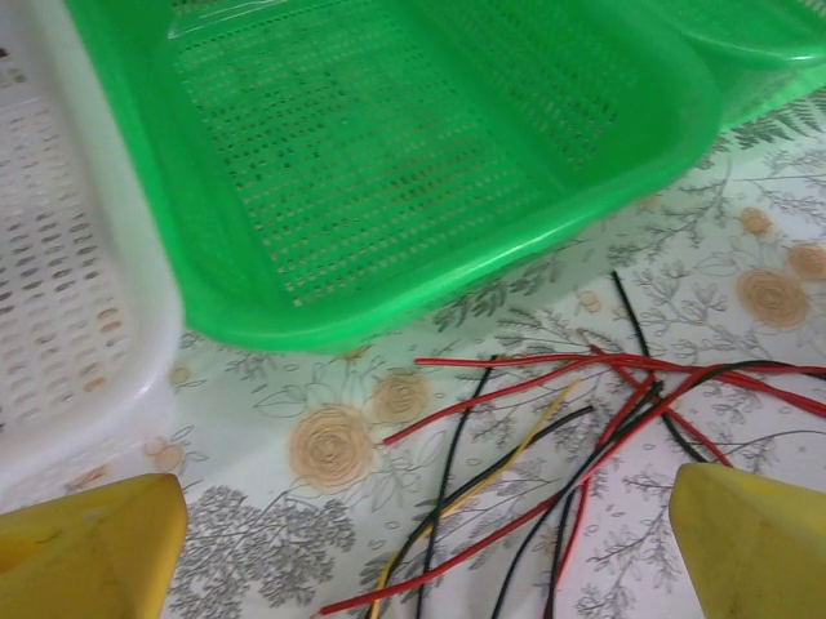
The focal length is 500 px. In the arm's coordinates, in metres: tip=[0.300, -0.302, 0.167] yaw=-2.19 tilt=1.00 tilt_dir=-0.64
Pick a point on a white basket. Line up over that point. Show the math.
White basket: pixel (90, 306)
Spot straight below the gripper: (414, 562)
Gap right in the image ~ -0.177 m
Gap up in the image ~ 0.124 m
Image right, in the arm's axes = (cos(yaw), sin(yaw)) = (cos(-2.19), sin(-2.19)) = (-0.580, -0.814)
Image up, in the arm's axes = (-sin(yaw), cos(yaw)) = (0.814, -0.580)
Move = gap right * image right + gap up * image up = -0.177 * (-0.580, -0.814) + 0.124 * (0.814, -0.580) = (0.204, 0.072) m
Goal = tip + move = (0.300, -0.302) + (0.204, 0.072) = (0.504, -0.230) m
Distance to move = sqrt(0.204**2 + 0.072**2) = 0.216 m
Lined up already (within 0.02 m)? 0.216 >= 0.02, so no
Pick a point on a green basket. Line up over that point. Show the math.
Green basket: pixel (349, 160)
Spot straight below the gripper: (414, 562)
Gap right in the image ~ -0.043 m
Gap up in the image ~ 0.235 m
Image right, in the arm's axes = (cos(yaw), sin(yaw)) = (cos(-2.19), sin(-2.19)) = (-0.580, -0.814)
Image up, in the arm's axes = (-sin(yaw), cos(yaw)) = (0.814, -0.580)
Move = gap right * image right + gap up * image up = -0.043 * (-0.580, -0.814) + 0.235 * (0.814, -0.580) = (0.216, -0.101) m
Goal = tip + move = (0.300, -0.302) + (0.216, -0.101) = (0.516, -0.403) m
Distance to move = sqrt(0.216**2 + (-0.101)**2) = 0.238 m
Lined up already (within 0.02 m)? 0.238 >= 0.02, so no
